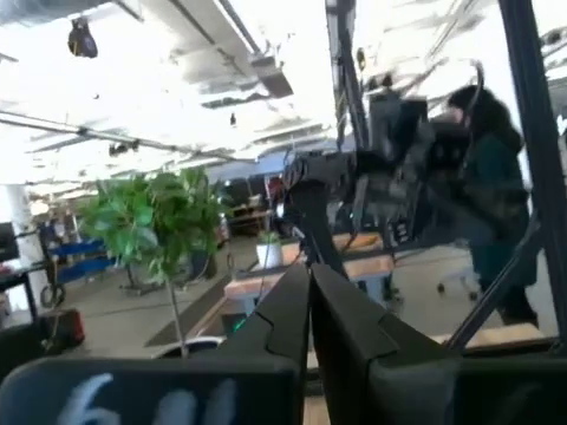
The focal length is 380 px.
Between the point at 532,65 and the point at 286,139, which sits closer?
the point at 532,65

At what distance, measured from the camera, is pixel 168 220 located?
589 millimetres

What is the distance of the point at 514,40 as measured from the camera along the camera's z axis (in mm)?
593

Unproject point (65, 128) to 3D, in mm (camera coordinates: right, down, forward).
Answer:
(-2908, -1125, 5023)

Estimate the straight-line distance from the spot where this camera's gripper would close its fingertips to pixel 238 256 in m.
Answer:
5.690

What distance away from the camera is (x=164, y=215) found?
1.922 feet

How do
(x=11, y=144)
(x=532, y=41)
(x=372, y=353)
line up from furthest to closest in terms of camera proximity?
(x=11, y=144) > (x=532, y=41) > (x=372, y=353)

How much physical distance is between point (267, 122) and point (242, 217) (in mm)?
1463

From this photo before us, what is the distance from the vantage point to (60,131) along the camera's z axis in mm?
5017

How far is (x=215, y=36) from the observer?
167.65 inches

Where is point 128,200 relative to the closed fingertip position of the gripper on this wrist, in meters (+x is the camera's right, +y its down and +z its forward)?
(-0.247, -0.039, 0.472)

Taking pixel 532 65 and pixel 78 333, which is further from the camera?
pixel 78 333

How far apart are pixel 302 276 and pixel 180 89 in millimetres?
5384

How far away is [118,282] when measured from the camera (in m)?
6.573

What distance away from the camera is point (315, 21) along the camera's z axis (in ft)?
14.062

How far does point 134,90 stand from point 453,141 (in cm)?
517.4

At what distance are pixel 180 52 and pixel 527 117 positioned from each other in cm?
445.1

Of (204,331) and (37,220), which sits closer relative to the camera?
(204,331)

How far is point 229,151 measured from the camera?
5730 mm

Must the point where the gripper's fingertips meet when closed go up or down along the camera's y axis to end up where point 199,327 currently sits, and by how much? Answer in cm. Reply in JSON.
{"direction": "down", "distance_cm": 123.9}

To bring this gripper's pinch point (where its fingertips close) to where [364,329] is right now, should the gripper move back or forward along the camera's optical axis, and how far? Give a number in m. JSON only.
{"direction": "back", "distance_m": 0.042}

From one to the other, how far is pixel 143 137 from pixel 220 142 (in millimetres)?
1127

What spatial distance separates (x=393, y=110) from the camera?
17.37 inches

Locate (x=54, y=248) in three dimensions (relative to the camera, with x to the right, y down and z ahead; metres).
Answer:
(-3.199, 0.505, 5.251)

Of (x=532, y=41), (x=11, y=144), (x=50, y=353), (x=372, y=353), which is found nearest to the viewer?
(x=372, y=353)

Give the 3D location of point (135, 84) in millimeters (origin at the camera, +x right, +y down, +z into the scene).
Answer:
(-1870, -1613, 4778)

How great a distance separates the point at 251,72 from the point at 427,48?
2.297 meters
